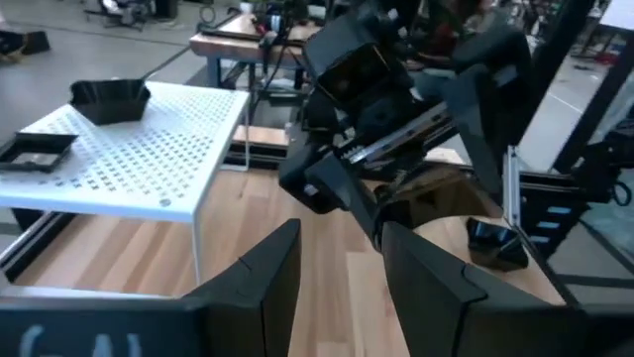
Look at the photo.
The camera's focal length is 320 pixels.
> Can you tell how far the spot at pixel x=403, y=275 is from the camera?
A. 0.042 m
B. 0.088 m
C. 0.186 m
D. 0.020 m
B
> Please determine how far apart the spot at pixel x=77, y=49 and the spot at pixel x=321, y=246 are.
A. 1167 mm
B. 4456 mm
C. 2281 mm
B
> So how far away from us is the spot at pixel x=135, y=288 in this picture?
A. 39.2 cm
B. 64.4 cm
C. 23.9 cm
A
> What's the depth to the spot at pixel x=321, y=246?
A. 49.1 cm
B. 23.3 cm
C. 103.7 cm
A
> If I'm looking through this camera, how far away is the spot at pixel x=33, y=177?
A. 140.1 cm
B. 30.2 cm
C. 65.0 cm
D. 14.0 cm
B
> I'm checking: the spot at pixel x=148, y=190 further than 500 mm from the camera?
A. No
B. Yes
A
